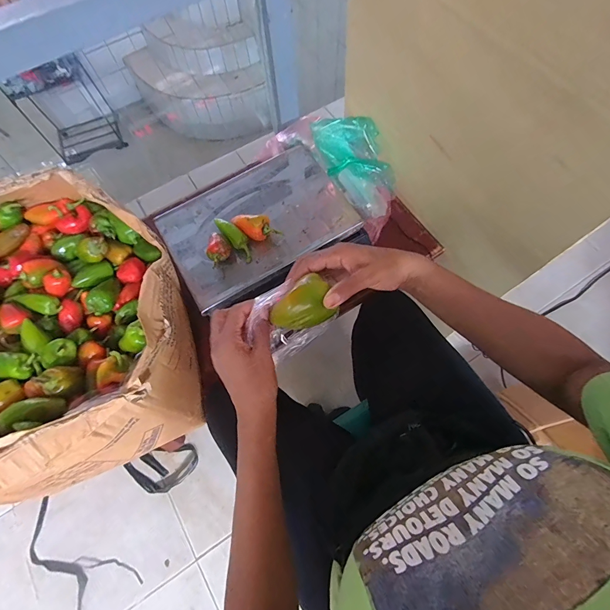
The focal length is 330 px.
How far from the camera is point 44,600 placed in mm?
860

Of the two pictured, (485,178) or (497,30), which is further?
(485,178)

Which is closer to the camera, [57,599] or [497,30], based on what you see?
[497,30]

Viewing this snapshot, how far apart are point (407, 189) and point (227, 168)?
0.783 meters

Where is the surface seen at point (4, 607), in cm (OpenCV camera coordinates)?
(-82.2, 82.9, 90.7)

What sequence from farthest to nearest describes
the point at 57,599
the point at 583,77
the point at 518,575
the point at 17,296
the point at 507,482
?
the point at 57,599
the point at 17,296
the point at 583,77
the point at 507,482
the point at 518,575

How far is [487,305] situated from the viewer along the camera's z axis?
0.390 metres

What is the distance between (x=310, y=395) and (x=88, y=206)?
0.727 metres

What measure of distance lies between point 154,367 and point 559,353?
49.5 cm

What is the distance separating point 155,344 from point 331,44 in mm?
688

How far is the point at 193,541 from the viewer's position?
2.959ft

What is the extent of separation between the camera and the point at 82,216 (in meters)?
0.568

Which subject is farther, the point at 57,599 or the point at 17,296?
the point at 57,599

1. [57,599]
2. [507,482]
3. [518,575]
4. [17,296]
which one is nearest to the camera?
[518,575]

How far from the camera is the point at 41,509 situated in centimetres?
93.4

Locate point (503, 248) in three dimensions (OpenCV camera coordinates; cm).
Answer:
(33.8, -9.5, 56.3)

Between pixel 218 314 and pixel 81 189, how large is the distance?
13.42 inches

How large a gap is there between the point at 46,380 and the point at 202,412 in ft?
0.744

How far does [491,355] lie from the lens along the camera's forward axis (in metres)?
0.406

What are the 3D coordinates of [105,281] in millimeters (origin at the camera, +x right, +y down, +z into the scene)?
(-342, -41, 568)

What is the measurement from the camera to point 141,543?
0.905m

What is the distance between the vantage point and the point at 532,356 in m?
0.381

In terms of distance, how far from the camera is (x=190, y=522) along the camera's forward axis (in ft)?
3.016
